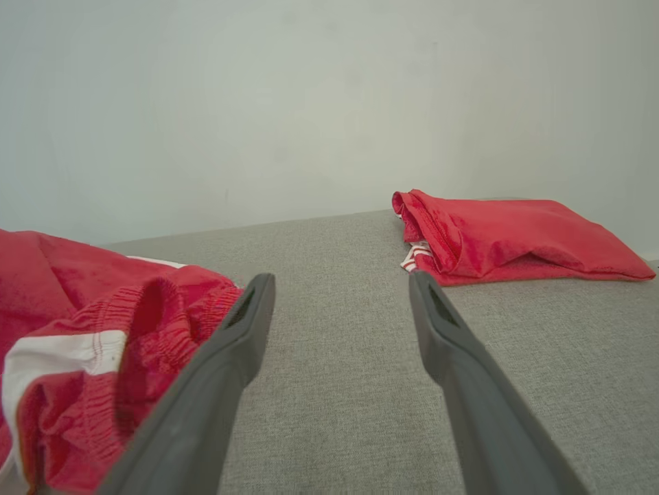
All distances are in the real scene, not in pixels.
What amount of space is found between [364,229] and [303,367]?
21.3 centimetres

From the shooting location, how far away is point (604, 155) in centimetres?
61.1

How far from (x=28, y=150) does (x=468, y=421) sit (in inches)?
30.65

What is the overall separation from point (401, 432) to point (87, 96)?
2.179 feet

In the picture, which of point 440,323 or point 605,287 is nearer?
point 440,323

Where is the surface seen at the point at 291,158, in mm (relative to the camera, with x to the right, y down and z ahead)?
(-66, -155, 611)

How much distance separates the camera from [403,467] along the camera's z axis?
0.536ft

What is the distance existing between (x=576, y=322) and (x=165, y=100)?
24.71 inches

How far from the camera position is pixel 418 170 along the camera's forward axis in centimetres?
62.4

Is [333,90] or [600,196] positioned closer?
[333,90]

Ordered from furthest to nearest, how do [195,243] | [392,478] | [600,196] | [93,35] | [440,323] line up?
[600,196]
[93,35]
[195,243]
[392,478]
[440,323]

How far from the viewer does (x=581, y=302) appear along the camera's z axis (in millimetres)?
250

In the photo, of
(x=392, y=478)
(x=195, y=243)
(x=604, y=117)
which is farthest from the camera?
(x=604, y=117)

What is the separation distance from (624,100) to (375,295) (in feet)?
2.105

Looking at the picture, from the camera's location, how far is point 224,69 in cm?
55.4

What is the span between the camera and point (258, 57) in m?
0.548

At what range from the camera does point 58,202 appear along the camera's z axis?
0.635 meters

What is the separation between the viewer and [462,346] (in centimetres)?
7.8

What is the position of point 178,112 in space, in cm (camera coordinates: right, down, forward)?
(-24.4, -21.7, 57.8)

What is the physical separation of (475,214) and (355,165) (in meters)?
0.328

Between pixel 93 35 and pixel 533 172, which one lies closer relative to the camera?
pixel 93 35

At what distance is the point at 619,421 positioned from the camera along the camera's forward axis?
167 millimetres

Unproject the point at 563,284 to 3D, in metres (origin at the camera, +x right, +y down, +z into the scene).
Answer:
(0.200, 0.031, 0.272)
